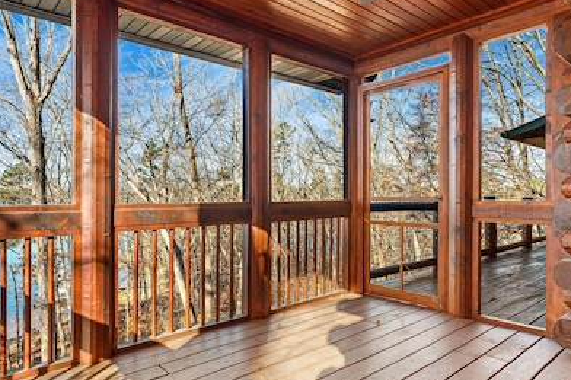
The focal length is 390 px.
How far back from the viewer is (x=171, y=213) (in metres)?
3.07

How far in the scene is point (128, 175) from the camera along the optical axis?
4728 millimetres

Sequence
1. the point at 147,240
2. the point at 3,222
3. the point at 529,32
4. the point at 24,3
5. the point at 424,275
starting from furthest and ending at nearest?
the point at 147,240 → the point at 424,275 → the point at 529,32 → the point at 24,3 → the point at 3,222

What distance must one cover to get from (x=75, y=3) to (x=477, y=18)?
133 inches

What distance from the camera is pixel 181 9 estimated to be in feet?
10.2

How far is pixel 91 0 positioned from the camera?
8.55 ft

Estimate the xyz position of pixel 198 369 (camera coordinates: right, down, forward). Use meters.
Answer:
(-0.59, 1.19, 2.51)

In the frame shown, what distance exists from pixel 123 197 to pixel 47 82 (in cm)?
155

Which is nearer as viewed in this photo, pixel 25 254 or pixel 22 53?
pixel 25 254

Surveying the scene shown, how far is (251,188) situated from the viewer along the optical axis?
3.61 meters

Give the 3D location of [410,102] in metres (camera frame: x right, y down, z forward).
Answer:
(1.29, -0.93, 4.35)

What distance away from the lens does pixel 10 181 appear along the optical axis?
374cm

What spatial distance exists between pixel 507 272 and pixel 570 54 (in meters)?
3.37

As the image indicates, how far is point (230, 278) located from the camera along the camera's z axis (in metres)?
3.68

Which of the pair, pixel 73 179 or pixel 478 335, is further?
pixel 478 335

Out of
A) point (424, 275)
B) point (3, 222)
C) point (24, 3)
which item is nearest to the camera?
point (3, 222)

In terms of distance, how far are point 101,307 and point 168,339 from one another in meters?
0.68

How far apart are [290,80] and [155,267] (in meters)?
2.86

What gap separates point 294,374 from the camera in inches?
96.4

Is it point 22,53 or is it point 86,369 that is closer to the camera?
point 86,369

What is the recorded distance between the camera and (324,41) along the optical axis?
4187 millimetres

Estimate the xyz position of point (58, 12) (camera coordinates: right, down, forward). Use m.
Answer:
(-1.97, -1.53, 3.20)

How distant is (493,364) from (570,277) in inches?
36.0
